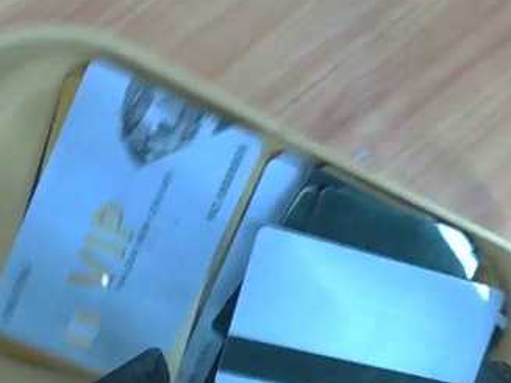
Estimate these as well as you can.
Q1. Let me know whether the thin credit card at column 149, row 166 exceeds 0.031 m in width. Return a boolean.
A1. True

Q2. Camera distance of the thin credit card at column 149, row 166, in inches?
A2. Around 7.8 in

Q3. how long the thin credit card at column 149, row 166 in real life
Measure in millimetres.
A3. Around 86 mm

